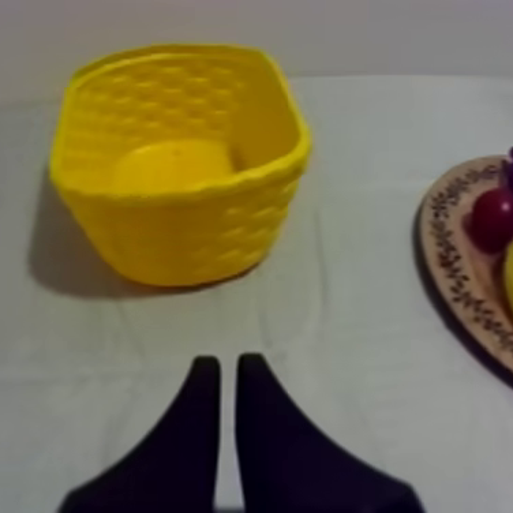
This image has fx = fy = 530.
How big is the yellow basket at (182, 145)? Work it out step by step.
True size: about 17.7 cm
Edge pixels: (51, 165), (303, 165)
Size in the image = 303 - 51 = 252 px
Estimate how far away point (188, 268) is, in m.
0.398
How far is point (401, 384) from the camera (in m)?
0.360
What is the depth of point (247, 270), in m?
0.439
